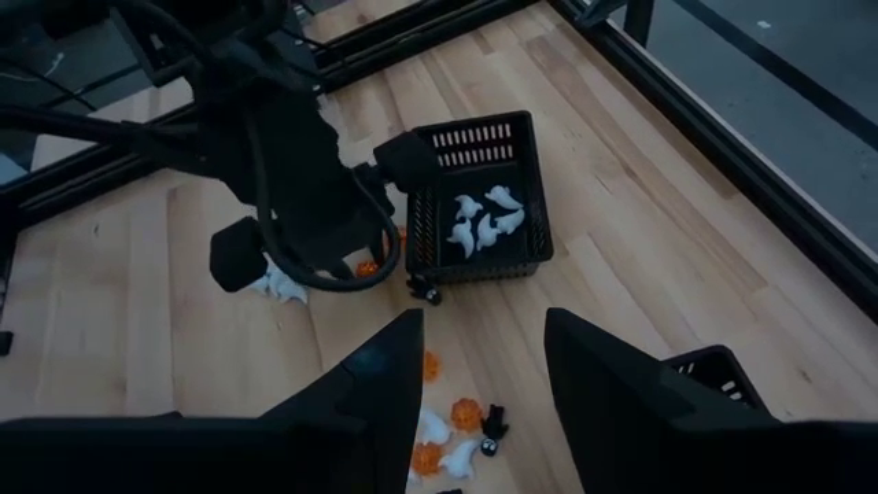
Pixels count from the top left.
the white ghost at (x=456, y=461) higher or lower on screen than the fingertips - lower
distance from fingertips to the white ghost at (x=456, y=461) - 240 mm
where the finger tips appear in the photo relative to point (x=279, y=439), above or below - above
